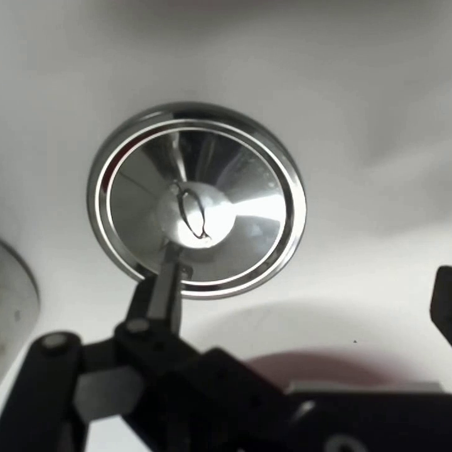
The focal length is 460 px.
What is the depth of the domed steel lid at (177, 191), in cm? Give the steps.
Real size ≈ 9.8 cm
Opposite edges: (95, 161), (299, 237)
Apparent size = √((299 − 95)² + (237 − 161)²) = 218 px
Distance = focal length × real size / apparent size = 460 × 9.8 / 218 = 20.7 cm
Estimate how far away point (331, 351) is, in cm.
25.4
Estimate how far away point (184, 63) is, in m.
0.178
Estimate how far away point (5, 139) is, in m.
0.199
